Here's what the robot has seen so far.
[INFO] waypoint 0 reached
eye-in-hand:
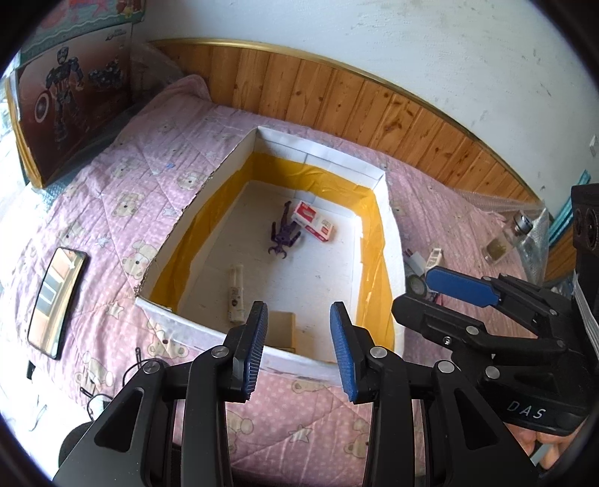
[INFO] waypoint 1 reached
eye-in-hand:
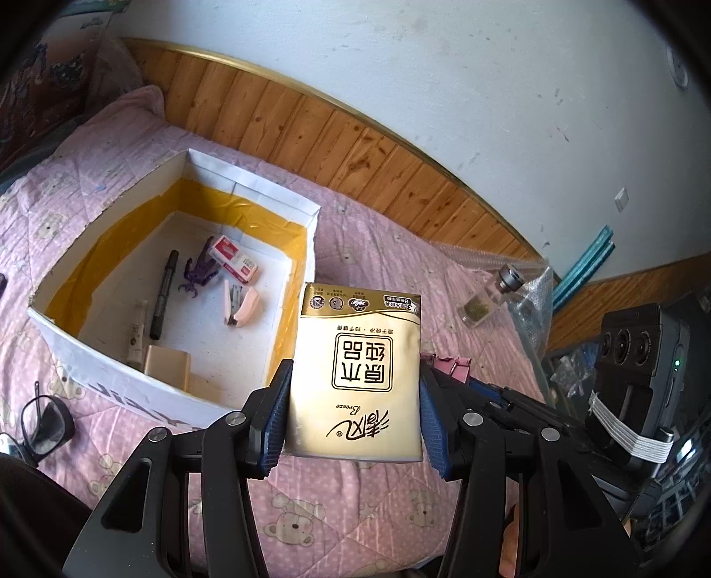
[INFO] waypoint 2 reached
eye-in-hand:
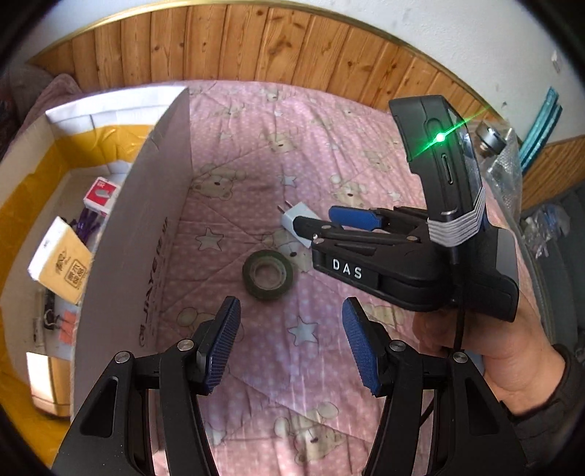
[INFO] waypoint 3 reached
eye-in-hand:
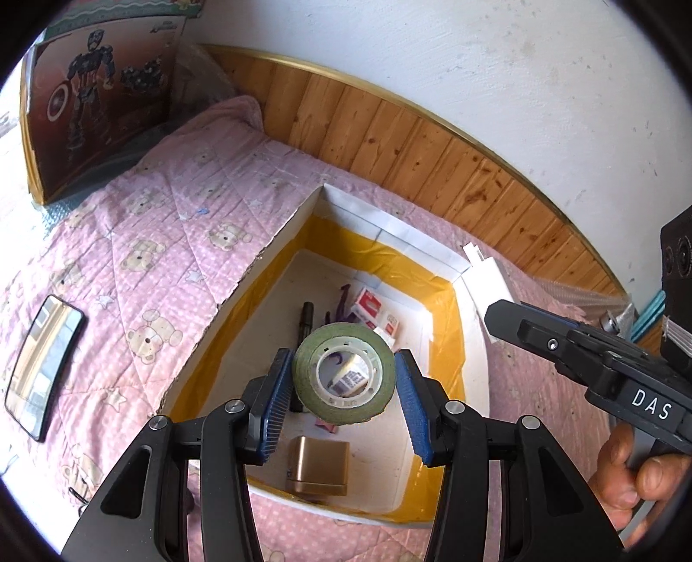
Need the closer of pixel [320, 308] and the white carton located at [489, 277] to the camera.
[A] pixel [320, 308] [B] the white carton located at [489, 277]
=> B
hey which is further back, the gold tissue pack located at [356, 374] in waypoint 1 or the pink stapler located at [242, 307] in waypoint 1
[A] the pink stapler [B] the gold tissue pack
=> A
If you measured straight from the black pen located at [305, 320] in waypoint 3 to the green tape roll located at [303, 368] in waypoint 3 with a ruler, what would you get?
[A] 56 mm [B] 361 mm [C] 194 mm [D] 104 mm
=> C
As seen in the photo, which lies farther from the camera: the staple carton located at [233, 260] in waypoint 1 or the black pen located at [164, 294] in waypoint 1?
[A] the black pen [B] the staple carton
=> B
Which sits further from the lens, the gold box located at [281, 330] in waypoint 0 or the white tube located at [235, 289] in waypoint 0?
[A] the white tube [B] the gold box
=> A
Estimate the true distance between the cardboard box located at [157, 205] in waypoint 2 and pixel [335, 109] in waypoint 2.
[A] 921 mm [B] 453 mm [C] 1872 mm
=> B
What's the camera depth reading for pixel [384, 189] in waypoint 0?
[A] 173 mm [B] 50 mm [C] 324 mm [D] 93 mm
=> C
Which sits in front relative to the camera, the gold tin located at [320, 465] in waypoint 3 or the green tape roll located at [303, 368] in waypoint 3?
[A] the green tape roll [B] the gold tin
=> A
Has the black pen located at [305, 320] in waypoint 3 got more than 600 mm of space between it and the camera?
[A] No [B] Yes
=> A
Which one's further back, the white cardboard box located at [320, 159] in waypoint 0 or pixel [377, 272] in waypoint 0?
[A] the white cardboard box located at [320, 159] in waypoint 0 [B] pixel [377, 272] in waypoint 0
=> A
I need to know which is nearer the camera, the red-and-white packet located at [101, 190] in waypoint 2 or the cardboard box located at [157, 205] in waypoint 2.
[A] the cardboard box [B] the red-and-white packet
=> A
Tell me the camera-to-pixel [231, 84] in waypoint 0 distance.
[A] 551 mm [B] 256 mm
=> A
